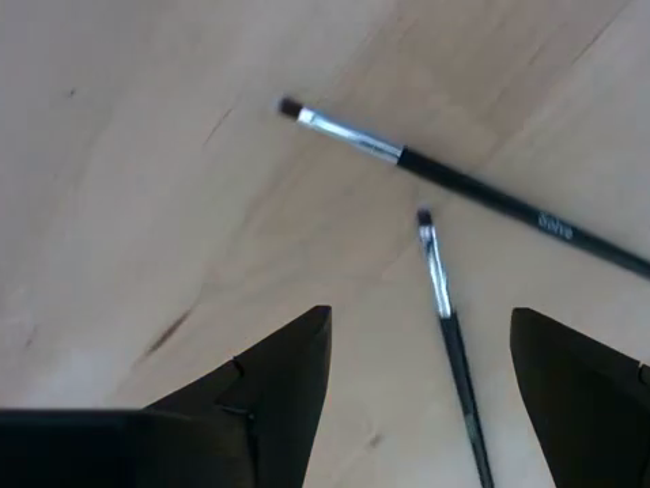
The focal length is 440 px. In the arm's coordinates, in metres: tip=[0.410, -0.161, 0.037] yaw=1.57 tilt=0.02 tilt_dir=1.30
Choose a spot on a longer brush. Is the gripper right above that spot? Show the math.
Longer brush: pixel (400, 155)
Spot straight below the gripper: (407, 263)
Offset right in the picture ≈ -0.003 m
Offset up in the picture ≈ 0.036 m
Picture right, in the arm's axes = (cos(yaw), sin(yaw)) = (cos(1.57), sin(1.57)) = (0.001, 1.000)
Picture up, in the arm's axes = (-sin(yaw), cos(yaw)) = (-1.000, 0.001)
Move = offset right * picture right + offset up * picture up = -0.003 * (0.001, 1.000) + 0.036 * (-1.000, 0.001) = (-0.036, -0.003) m
Target = tip + move = (0.410, -0.161) + (-0.036, -0.003) = (0.374, -0.164) m
Length of the move = sqrt((-0.036)^2 + (-0.003)^2) = 0.036 m
Lined up (within 0.02 m)? 0.036 >= 0.02, so no
